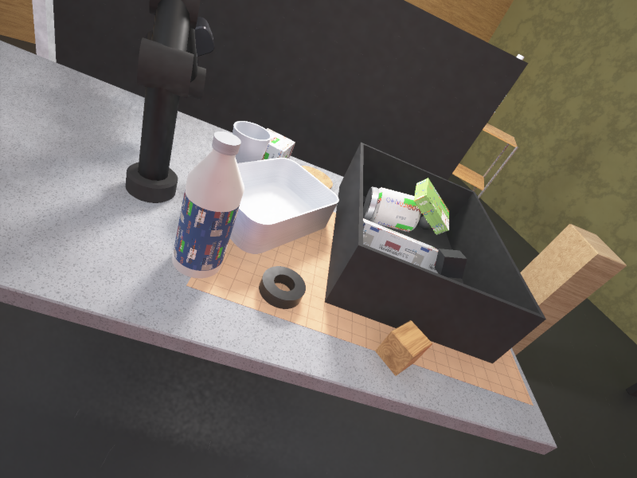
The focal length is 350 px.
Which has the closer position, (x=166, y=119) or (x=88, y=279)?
(x=88, y=279)

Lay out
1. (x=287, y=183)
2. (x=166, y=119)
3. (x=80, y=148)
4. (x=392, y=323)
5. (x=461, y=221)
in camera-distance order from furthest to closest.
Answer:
1. (x=461, y=221)
2. (x=287, y=183)
3. (x=80, y=148)
4. (x=392, y=323)
5. (x=166, y=119)

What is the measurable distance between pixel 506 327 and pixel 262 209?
1.473 ft

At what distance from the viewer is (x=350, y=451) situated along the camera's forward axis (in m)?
1.25

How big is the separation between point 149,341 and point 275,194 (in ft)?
1.26

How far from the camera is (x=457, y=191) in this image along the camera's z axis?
0.83 metres

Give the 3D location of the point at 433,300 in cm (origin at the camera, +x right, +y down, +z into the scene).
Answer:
(16.8, 9.0, 51.2)

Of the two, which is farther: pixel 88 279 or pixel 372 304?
pixel 372 304

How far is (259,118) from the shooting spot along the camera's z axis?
40.84 inches

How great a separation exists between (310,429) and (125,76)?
50.19 inches

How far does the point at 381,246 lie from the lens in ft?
2.02

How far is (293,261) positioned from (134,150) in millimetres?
369

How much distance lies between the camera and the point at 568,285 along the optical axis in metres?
1.50

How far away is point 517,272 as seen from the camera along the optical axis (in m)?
0.59

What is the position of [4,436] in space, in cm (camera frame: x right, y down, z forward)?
(-83.2, 52.2, 92.9)

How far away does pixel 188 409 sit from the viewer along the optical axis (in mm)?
1147

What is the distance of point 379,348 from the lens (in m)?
0.49

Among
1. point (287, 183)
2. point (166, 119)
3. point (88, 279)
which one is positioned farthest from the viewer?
point (287, 183)

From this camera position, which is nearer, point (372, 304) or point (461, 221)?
point (372, 304)

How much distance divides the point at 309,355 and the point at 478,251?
0.45 meters

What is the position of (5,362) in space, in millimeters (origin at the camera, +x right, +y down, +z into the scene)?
(-941, 370, 1057)

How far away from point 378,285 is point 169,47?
426 mm

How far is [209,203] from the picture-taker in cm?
40.6
